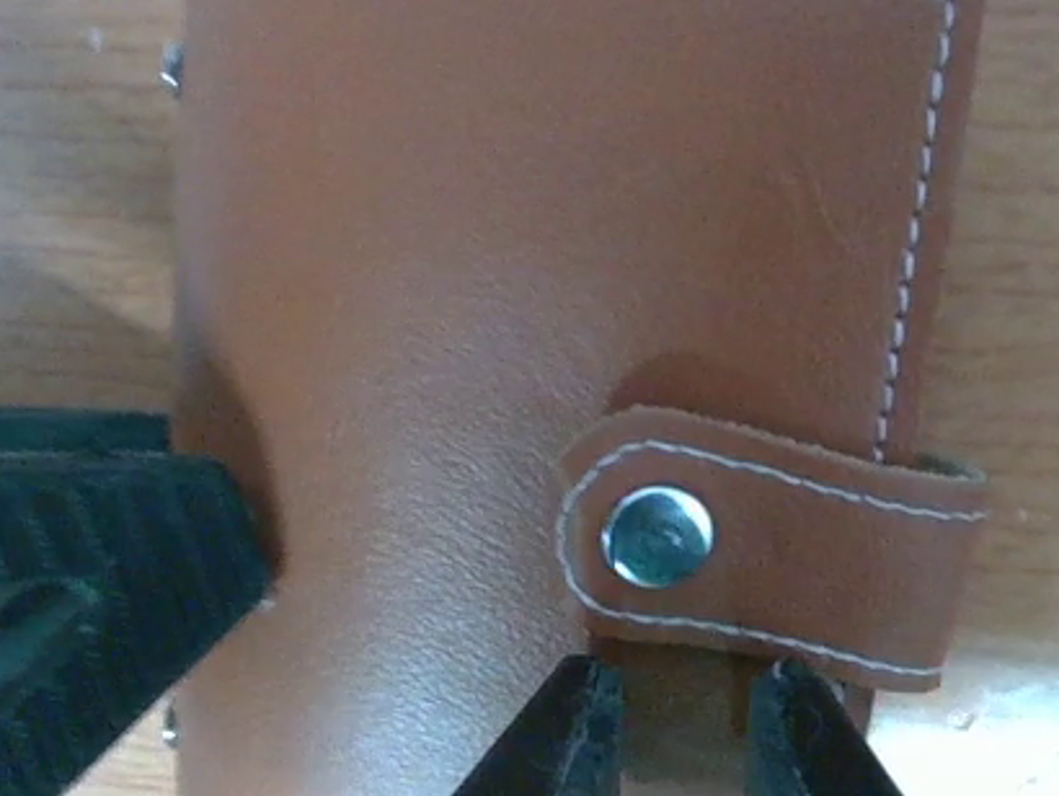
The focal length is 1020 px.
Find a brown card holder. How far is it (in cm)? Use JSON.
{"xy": [561, 200], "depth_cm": 9.1}
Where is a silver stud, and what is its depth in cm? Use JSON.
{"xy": [659, 531], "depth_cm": 9.4}
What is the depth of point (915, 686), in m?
0.098
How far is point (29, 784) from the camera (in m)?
0.089
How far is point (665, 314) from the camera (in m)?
0.093
